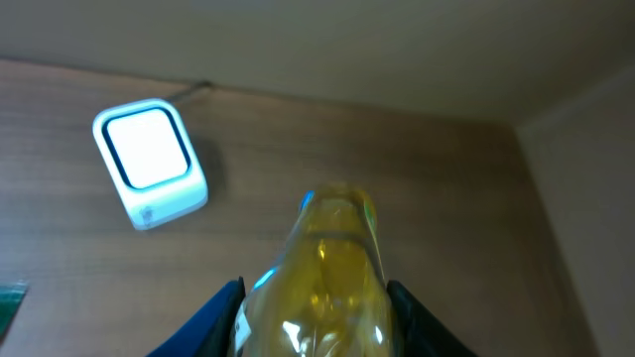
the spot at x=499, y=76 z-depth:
0.534 m
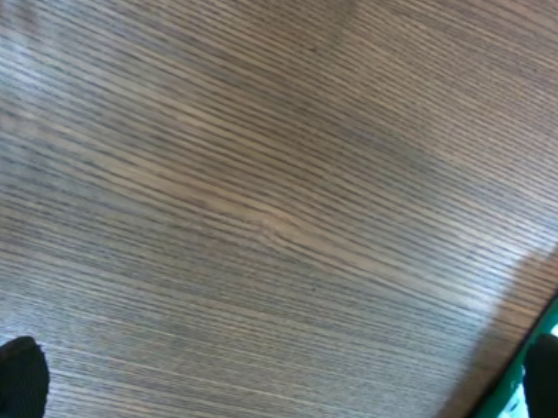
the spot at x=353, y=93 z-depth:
0.172 m
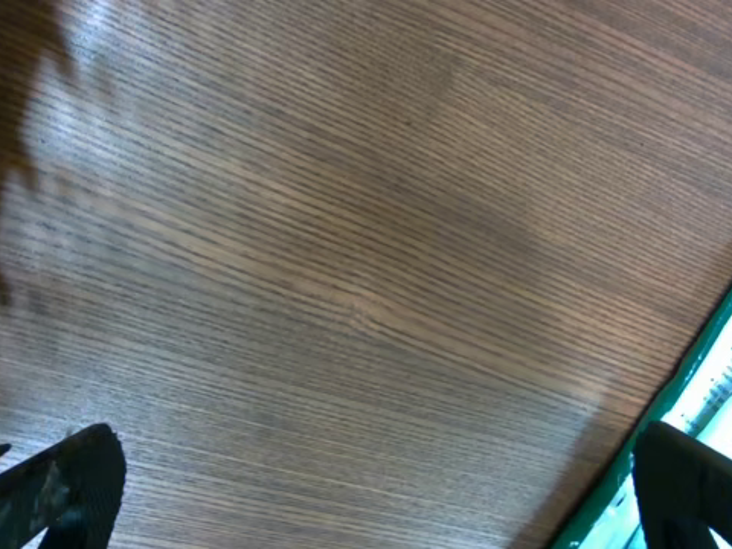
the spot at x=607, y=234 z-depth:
0.188 m
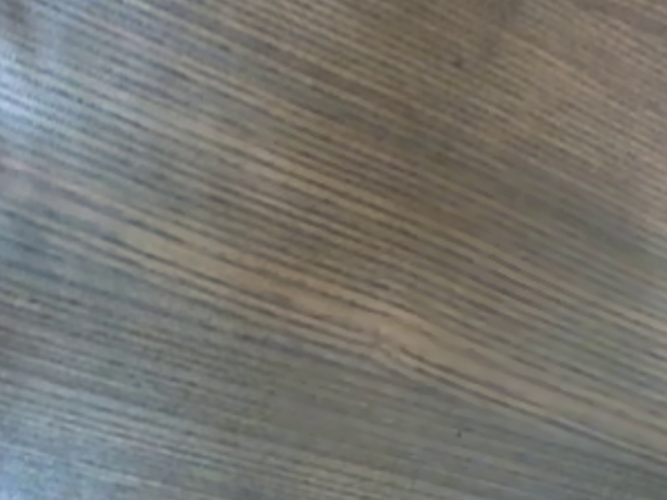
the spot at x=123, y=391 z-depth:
0.172 m
